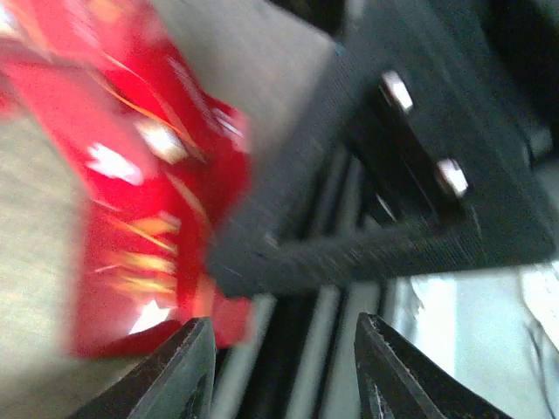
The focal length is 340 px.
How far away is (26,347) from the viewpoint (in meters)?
0.07

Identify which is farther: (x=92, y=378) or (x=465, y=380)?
(x=465, y=380)

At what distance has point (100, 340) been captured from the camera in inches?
3.18

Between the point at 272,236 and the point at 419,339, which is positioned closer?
the point at 272,236

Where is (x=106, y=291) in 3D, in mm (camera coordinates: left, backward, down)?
(44, -84, 20)

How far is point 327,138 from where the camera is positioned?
3.01 inches

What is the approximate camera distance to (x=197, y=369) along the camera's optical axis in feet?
0.26

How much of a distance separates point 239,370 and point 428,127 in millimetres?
89

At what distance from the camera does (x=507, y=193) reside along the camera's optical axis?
6.5 centimetres

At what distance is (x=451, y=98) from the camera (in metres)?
0.06

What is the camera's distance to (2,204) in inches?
2.89

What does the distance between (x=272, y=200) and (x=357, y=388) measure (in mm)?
102

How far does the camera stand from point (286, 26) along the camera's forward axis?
178 mm

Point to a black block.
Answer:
(411, 165)

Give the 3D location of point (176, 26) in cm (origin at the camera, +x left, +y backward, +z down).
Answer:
(3.8, -12.3, -6.7)

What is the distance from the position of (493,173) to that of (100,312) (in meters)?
0.09

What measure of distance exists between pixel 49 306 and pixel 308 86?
0.15 metres

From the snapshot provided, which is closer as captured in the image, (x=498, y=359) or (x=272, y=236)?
(x=272, y=236)
